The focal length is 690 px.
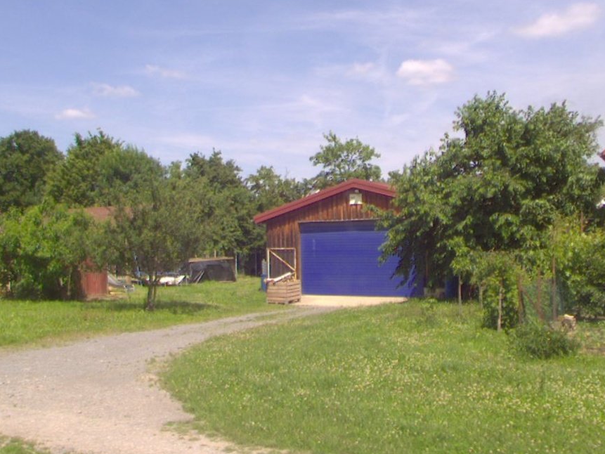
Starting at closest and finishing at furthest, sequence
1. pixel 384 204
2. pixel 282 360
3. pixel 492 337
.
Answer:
1. pixel 282 360
2. pixel 492 337
3. pixel 384 204

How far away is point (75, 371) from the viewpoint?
1155 centimetres

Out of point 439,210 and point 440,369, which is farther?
point 439,210

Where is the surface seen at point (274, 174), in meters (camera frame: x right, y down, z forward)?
(-2.75, -4.77, 66.37)

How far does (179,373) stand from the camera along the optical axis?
10.4 m

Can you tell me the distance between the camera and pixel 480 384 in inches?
366

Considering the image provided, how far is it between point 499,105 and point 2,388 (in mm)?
19312

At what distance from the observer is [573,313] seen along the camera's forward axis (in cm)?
1707

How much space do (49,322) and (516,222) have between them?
44.9ft

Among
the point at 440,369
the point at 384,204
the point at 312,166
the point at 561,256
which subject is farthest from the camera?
the point at 312,166

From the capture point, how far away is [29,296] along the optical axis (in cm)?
2495

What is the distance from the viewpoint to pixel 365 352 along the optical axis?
12083 mm

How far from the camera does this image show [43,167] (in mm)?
61887

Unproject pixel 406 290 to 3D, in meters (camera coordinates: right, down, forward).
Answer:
(4.44, 2.61, 29.41)

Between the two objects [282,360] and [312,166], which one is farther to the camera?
[312,166]

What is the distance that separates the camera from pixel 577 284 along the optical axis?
1675cm

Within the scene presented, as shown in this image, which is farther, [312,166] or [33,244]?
[312,166]

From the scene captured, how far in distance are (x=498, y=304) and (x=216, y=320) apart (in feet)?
30.5

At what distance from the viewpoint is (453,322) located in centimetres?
1609

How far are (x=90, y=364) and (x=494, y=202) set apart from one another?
14.8 meters

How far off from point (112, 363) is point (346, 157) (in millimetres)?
53270

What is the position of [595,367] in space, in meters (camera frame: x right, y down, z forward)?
(4.50, 2.09, 10.61)

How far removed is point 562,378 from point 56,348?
10.3m
